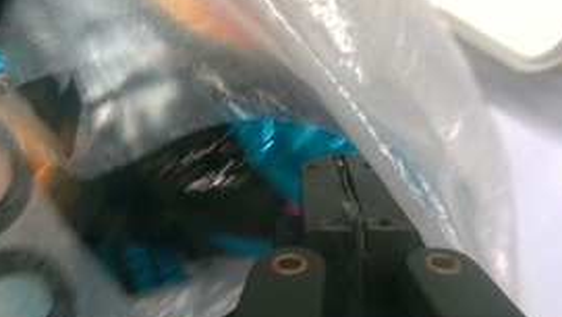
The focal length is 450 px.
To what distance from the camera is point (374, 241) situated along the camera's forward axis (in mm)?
77

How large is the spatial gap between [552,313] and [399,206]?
116 mm

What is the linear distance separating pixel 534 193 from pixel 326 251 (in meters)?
0.136

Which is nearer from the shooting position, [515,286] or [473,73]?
[515,286]

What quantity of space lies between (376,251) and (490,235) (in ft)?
0.369

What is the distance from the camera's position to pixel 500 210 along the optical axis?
0.174 metres

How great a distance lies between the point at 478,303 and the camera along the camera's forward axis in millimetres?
60

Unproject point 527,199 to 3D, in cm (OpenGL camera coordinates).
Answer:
(9.9, -1.7, -17.6)

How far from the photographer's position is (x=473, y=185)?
0.175 m

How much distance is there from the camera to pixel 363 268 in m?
0.077

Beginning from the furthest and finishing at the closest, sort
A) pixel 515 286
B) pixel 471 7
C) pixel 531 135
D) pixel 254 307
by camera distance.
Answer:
pixel 471 7 → pixel 531 135 → pixel 515 286 → pixel 254 307

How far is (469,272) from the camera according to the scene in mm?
68

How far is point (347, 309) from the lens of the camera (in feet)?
0.256

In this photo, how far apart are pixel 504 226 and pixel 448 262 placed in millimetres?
117

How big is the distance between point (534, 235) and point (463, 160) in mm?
39

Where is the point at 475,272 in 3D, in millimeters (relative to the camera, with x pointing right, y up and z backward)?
(30, -18, -68)

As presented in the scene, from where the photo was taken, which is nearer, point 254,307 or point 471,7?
point 254,307

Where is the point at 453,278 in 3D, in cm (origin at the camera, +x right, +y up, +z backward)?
(2.6, -1.8, -6.6)

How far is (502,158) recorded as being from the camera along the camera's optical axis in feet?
0.602

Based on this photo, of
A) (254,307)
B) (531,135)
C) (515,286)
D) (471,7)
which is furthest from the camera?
(471,7)

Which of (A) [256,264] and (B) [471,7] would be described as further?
(B) [471,7]

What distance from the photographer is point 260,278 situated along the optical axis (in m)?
0.068
